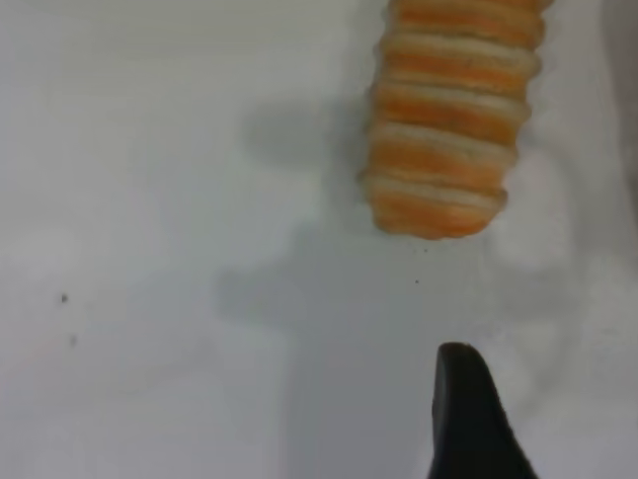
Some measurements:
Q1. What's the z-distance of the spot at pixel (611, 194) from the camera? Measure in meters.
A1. 0.282 m

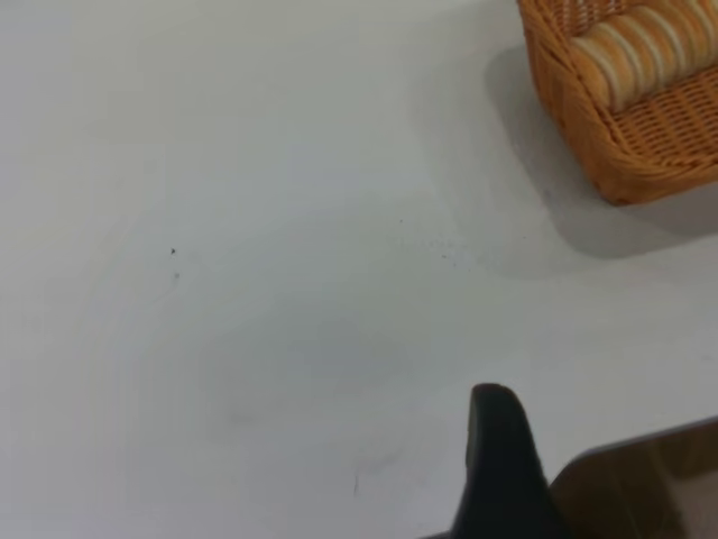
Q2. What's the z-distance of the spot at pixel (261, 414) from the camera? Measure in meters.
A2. 0.434 m

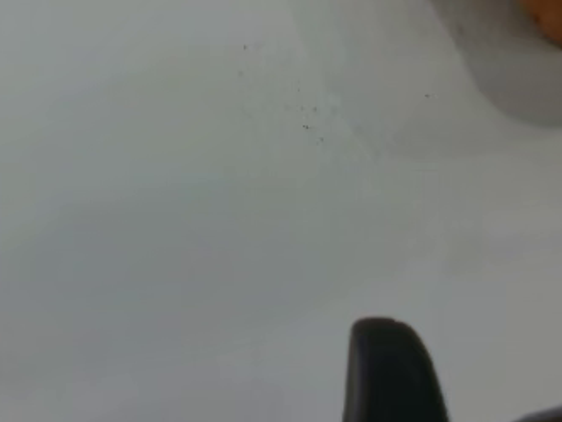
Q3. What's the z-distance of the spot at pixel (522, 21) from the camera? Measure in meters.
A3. 0.506 m

